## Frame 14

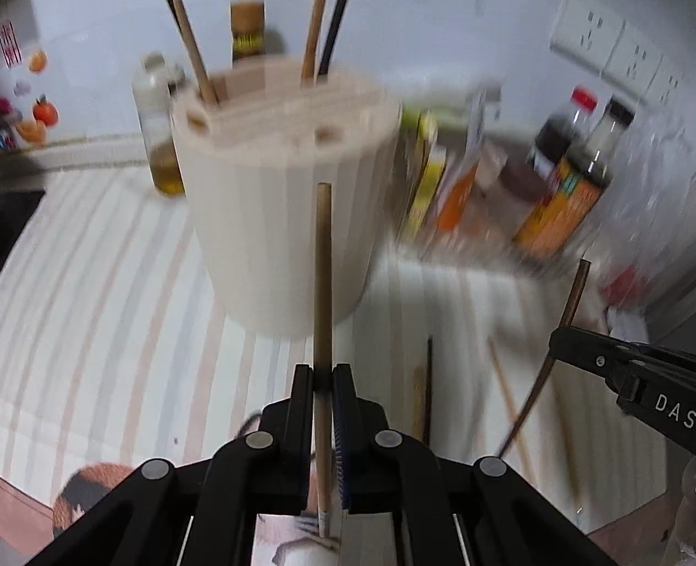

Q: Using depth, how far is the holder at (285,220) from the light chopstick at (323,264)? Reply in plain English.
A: 2.3 inches or so.
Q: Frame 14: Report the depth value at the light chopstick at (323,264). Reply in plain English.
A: Its depth is about 5.2 inches.
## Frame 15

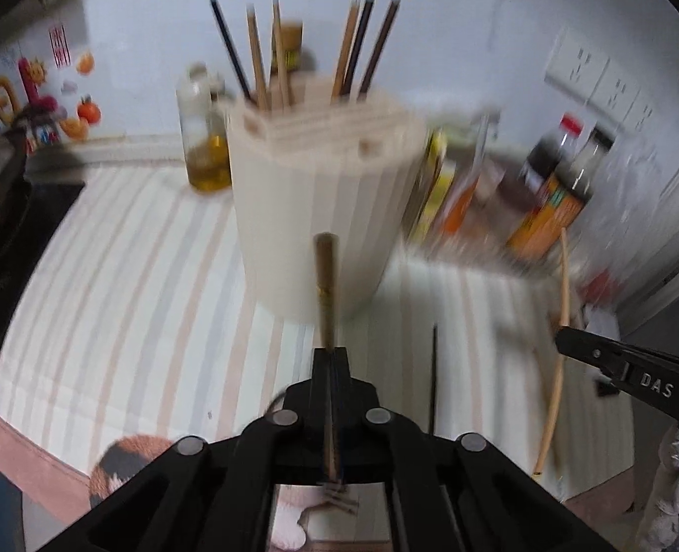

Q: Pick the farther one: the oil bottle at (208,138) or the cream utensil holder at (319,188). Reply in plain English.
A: The oil bottle lies farther out.
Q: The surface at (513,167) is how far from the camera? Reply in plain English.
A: It's roughly 14.8 inches from the lens.
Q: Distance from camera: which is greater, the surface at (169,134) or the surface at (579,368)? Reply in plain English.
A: The surface at (169,134) is deeper.
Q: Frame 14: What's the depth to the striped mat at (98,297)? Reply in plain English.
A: It's 11.6 inches away.
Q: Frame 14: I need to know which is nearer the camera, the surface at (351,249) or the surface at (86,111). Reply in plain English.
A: The surface at (351,249) is closest.
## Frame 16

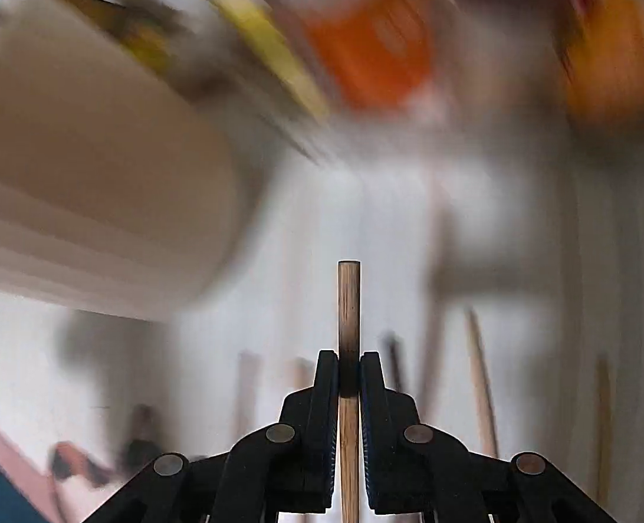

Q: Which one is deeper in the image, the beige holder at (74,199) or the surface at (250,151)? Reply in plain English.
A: That's the surface at (250,151).
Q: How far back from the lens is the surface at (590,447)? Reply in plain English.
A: Roughly 6.2 inches.
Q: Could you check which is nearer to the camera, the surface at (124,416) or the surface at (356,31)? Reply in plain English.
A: That would be the surface at (356,31).
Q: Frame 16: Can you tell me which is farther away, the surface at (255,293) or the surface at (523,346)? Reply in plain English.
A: Probably the surface at (255,293).
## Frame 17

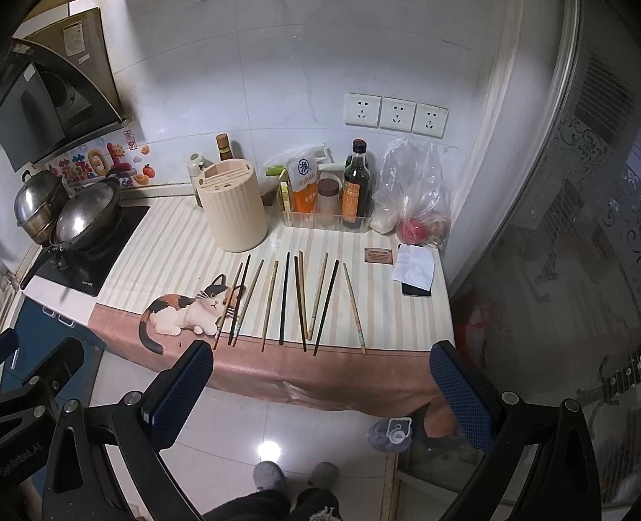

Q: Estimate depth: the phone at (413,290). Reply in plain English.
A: It's roughly 23.1 inches from the lens.
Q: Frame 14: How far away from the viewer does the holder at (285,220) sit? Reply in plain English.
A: 7.0 inches from the camera.
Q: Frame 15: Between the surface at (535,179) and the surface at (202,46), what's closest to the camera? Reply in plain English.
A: The surface at (202,46) is nearer.
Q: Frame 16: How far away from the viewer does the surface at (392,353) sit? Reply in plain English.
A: It's about 8.1 inches away.
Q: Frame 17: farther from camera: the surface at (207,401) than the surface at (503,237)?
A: yes
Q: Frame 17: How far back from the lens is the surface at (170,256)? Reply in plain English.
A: Around 25.8 inches.
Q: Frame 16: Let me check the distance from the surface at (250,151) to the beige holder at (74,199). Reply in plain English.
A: My estimate is 6.2 inches.
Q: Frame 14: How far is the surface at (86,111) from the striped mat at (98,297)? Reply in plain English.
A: I'd say 11.5 inches.
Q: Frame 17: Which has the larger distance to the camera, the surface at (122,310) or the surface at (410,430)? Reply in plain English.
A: The surface at (410,430) is the more distant one.
